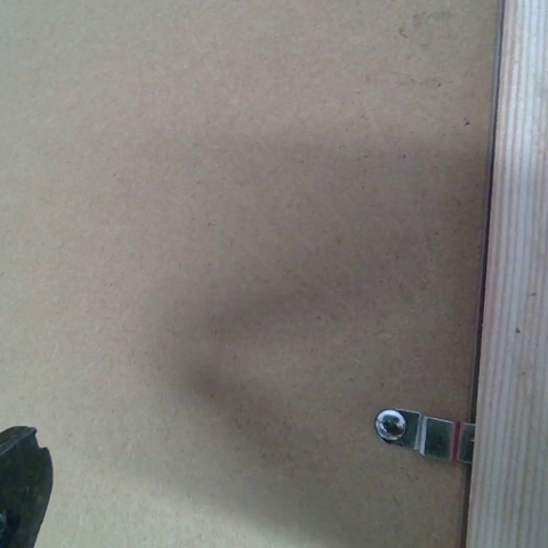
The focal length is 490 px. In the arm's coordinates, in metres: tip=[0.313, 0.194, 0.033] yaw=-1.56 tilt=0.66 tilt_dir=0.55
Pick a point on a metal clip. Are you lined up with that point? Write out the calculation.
Metal clip: pixel (438, 438)
Spot straight below the gripper: (326, 426)
Gap right in the image ≈ 0.027 m
Gap up in the image ≈ 0.000 m
Image right, in the arm's axes = (cos(yaw), sin(yaw)) = (cos(-1.56), sin(-1.56)) = (0.011, -1.000)
Image up, in the arm's axes = (-sin(yaw), cos(yaw)) = (1.000, 0.011)
Move = gap right × image right + gap up × image up = 0.027 × (0.011, -1.000) + 0.000 × (1.000, 0.011) = (0.000, -0.027) m
Target = tip + move = (0.313, 0.194) + (0.000, -0.027) = (0.313, 0.167) m
Length of the move = √(0.000² + (-0.027)²) = 0.027 m
Lined up (within 0.02 m)? 0.027 ≥ 0.02, so no
